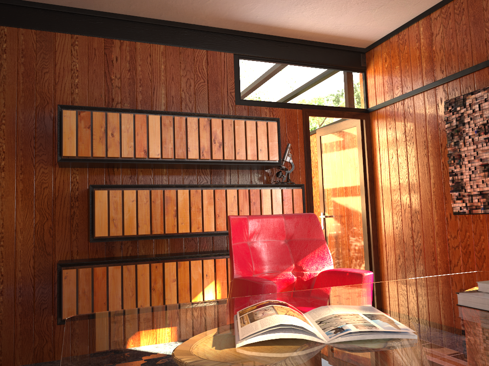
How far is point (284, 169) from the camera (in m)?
3.46
